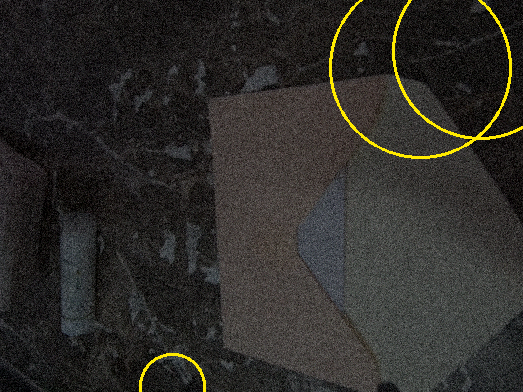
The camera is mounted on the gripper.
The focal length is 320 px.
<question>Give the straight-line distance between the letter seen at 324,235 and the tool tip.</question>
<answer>0.09 m</answer>
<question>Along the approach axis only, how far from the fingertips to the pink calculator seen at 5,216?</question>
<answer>0.17 m</answer>
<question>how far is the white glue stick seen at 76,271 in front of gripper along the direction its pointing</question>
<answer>0.15 m</answer>
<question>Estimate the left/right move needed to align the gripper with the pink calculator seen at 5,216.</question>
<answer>0.23 m left</answer>
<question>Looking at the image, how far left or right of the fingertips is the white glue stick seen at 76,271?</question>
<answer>0.17 m left</answer>
